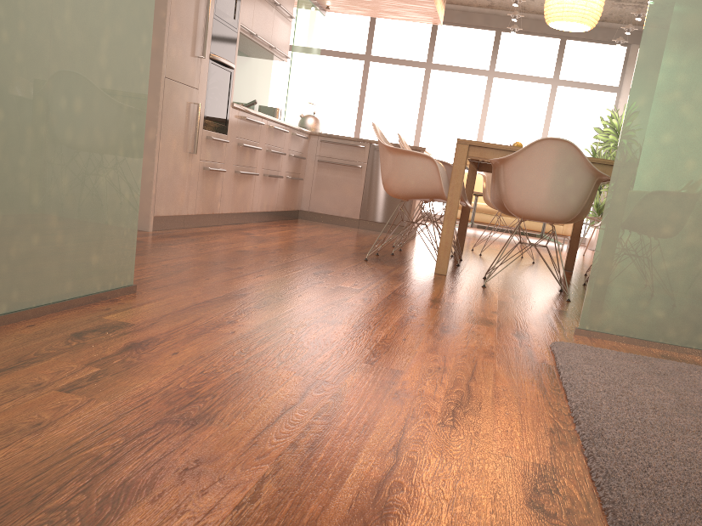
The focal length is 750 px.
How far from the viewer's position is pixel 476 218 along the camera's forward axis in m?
10.9

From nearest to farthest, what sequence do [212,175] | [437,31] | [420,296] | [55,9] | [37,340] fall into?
[37,340] → [55,9] → [420,296] → [212,175] → [437,31]

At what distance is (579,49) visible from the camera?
1223 cm

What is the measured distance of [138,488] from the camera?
109 cm

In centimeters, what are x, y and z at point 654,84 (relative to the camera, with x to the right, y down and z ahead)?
(117, -68, 298)

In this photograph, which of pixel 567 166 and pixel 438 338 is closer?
pixel 438 338

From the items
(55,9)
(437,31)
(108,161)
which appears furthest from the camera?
(437,31)

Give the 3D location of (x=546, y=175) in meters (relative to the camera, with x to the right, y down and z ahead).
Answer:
(1.07, -0.47, 4.18)

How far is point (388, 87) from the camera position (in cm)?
1286

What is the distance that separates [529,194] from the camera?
4.24 meters

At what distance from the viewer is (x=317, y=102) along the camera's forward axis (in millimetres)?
13108

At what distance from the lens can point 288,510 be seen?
108cm

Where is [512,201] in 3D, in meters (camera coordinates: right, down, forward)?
(0.92, -0.34, 4.32)

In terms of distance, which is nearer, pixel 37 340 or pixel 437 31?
pixel 37 340

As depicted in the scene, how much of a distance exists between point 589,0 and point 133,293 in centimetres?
412

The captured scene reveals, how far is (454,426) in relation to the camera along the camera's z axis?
1.61 meters

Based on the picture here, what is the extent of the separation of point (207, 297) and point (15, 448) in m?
1.56

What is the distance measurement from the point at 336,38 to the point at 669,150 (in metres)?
10.6

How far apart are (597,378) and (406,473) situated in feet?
3.66

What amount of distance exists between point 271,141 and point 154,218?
7.33ft

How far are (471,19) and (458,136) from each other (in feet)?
5.88

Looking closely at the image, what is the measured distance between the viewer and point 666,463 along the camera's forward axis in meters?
1.50

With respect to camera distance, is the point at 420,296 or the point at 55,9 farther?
the point at 420,296
